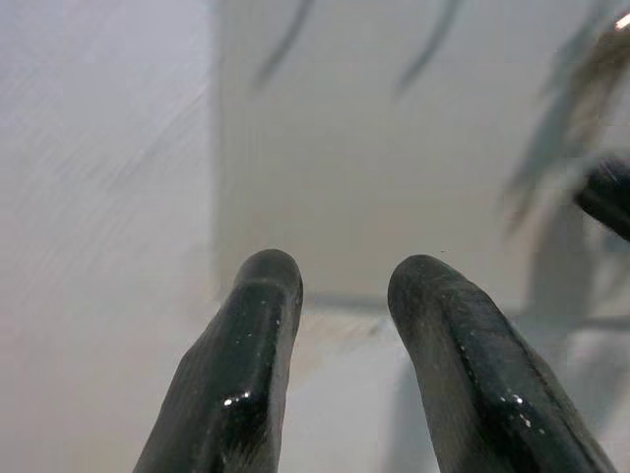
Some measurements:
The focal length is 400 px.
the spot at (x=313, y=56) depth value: 0.186 metres
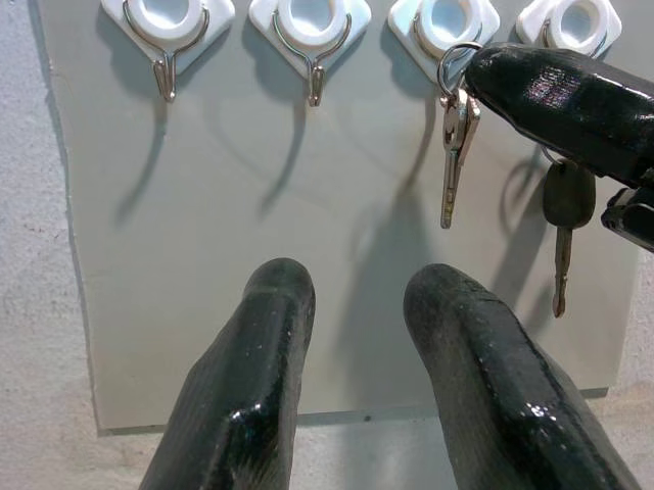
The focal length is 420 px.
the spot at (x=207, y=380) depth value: 0.061 metres
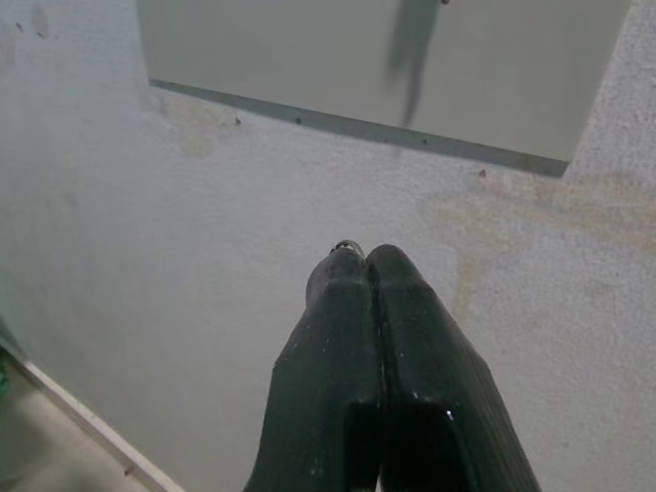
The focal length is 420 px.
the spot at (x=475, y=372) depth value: 0.063 metres
